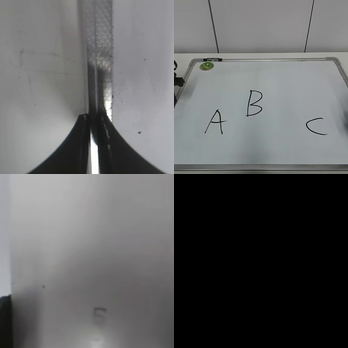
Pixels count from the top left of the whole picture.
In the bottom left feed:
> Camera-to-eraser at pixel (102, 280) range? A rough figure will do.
10 centimeters.
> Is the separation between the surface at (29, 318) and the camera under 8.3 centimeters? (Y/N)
N.
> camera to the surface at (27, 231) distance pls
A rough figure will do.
10 centimeters.
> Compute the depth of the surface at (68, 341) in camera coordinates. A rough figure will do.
11 centimeters.
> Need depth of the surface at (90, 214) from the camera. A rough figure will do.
10 centimeters.
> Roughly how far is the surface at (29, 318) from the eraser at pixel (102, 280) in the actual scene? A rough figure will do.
3 centimeters.
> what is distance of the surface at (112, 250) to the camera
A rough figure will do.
10 centimeters.
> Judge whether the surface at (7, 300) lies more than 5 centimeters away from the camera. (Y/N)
Y.
